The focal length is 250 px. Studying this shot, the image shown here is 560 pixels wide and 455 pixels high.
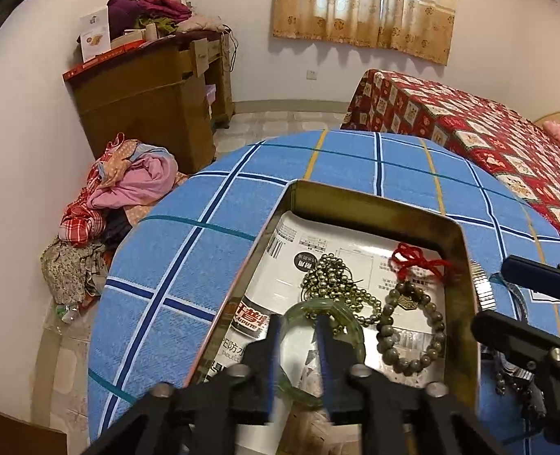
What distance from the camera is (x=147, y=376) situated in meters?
0.123

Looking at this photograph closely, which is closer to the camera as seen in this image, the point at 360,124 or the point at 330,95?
the point at 360,124

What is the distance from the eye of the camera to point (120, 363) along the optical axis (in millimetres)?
127

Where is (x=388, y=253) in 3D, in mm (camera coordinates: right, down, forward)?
(91, 20, 196)

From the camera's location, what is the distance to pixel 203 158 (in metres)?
1.239

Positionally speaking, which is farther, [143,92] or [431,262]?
[143,92]

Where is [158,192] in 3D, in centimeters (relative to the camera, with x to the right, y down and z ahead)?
(-48.8, -15.1, 92.3)

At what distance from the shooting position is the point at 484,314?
3.20 inches

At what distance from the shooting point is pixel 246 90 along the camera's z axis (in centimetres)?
190.0

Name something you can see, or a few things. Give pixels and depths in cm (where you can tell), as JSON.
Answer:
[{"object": "red cord", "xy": [416, 262]}, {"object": "blue plaid bench", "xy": [196, 286], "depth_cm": 17.2}, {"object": "green bangle", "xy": [351, 327]}, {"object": "grey-brown bead bracelet", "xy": [412, 335]}, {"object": "tin", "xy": [463, 303], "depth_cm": 13.1}]

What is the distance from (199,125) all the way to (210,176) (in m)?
1.016

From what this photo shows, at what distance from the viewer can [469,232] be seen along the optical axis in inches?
8.39

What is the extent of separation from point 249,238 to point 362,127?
1.282m

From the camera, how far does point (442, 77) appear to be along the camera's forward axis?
1.652 meters

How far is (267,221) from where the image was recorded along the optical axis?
0.540 ft

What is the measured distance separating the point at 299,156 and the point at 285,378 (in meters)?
0.241

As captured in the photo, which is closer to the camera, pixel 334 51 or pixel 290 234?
pixel 290 234

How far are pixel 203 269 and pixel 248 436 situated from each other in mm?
122
